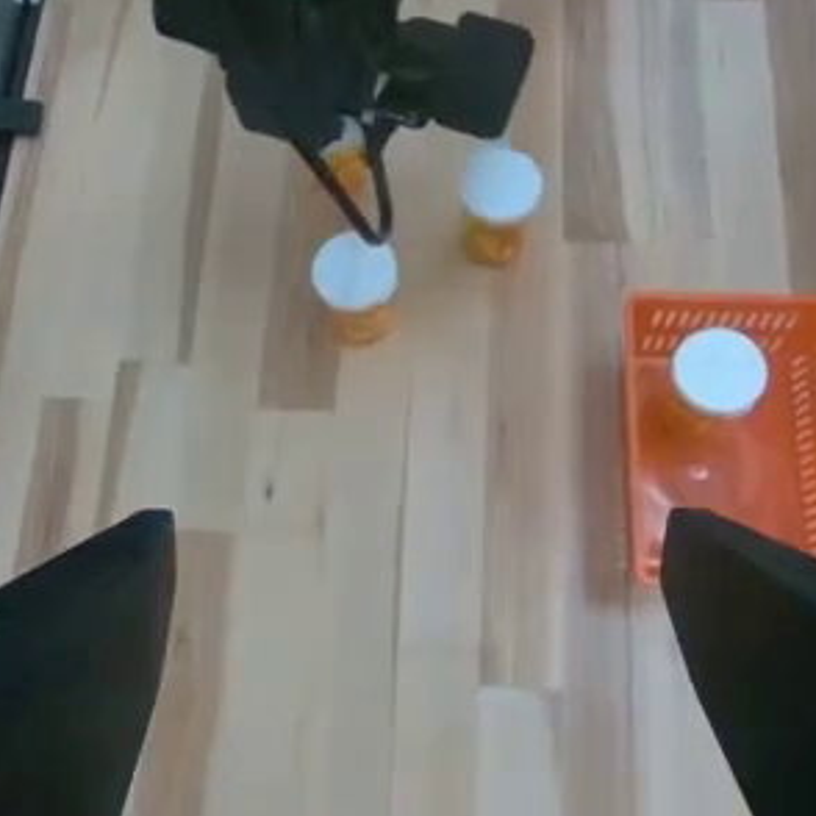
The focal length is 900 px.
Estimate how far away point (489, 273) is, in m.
0.545
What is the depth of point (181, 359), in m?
0.543
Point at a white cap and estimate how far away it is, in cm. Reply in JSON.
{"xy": [717, 359], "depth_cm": 44.5}
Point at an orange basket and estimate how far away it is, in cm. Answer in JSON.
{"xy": [781, 478], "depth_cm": 48.8}
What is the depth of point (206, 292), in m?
0.557
